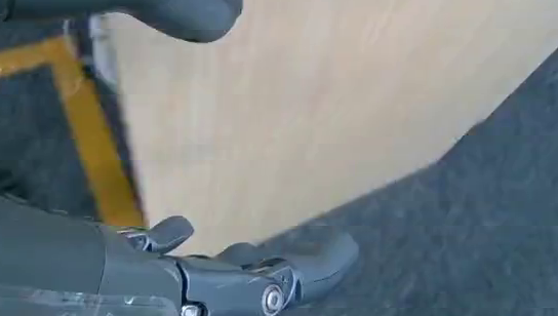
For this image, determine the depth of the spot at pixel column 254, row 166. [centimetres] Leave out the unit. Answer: 45.4
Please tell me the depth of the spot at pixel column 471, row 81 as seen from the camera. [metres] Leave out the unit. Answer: 0.571
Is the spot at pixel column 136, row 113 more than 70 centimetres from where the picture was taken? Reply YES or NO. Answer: NO
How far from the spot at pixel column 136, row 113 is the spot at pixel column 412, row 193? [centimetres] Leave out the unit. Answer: 68.5
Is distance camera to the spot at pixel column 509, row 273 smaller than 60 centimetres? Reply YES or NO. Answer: NO
